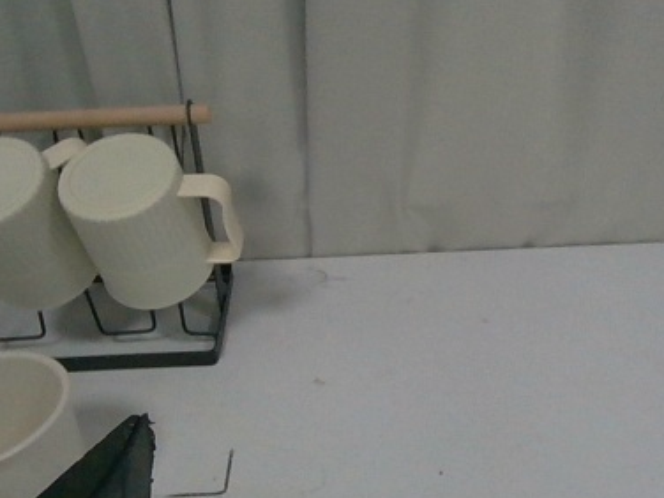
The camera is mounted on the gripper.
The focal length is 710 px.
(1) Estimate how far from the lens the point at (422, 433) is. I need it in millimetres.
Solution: 455
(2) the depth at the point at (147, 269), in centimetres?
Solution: 46.3
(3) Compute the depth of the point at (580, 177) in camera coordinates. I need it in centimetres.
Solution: 60.1
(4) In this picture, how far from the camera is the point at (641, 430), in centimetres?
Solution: 44.9
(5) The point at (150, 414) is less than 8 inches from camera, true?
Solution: No.
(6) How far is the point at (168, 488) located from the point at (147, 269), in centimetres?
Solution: 13.9
